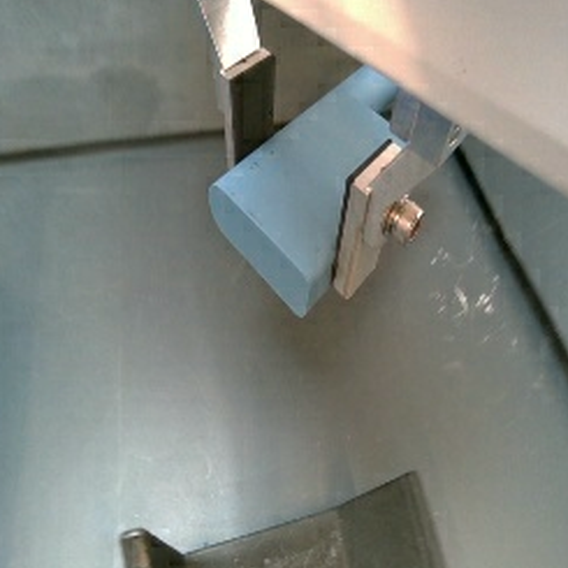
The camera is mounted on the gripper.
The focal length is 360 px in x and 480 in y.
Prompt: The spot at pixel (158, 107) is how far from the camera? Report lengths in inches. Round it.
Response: 10 in, roughly.

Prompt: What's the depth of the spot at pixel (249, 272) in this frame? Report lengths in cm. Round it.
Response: Its depth is about 23 cm.

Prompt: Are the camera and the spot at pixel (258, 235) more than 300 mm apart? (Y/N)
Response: N.

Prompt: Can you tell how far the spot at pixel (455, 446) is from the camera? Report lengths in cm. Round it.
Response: Around 19 cm.

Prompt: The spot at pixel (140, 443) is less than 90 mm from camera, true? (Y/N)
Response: N.

